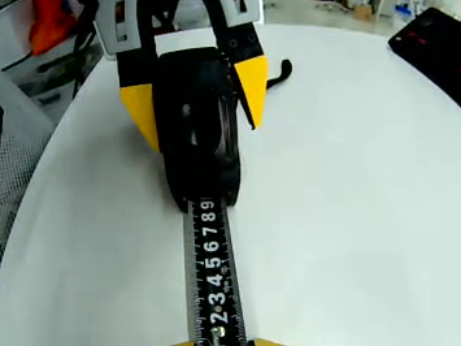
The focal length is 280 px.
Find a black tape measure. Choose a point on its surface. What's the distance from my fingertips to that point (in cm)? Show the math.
Where the fingertips would meet: at (232, 330), depth ≈ 12.5 cm
Black tape measure: at (216, 301), depth ≈ 13.0 cm
Forward = object depth - fingertip depth = 13.0 - 12.5 = 0.5 cm
Right of the fingertips ≈ -0.8 cm
Down from the fingertips ≈ -1.4 cm
Total distance = √(forward² + right² + down²) = √(0.5² + (-0.8)² + (-1.4)²) = 1.7 cm
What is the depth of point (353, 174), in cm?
19.2
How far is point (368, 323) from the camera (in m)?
0.127
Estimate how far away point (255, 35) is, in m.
0.147
